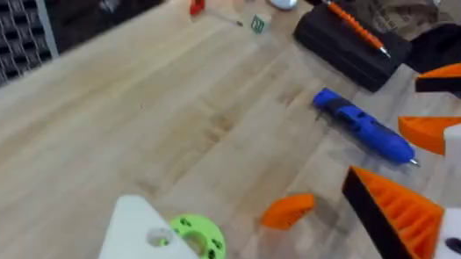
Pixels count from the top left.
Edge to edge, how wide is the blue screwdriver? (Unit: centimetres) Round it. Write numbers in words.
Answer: five centimetres
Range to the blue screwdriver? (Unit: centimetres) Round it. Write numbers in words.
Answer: fifty-nine centimetres
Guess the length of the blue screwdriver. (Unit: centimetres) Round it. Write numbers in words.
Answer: twenty-four centimetres
